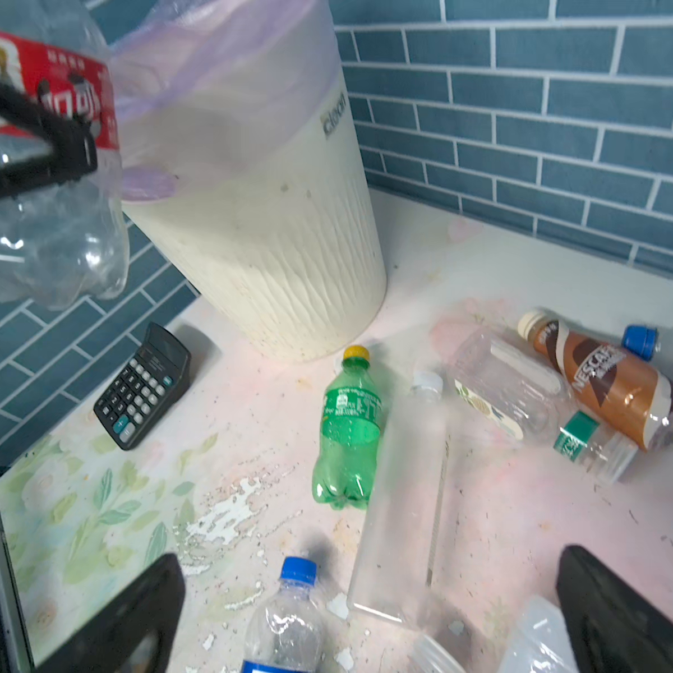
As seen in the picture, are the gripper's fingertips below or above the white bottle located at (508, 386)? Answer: The gripper's fingertips appear below the white bottle located at (508, 386) in the picture.
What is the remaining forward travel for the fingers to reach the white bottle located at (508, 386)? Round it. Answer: Approximately 26 centimeters.
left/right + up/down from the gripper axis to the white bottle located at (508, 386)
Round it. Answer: Move 14 centimeters to the right and 11 centimeters down.
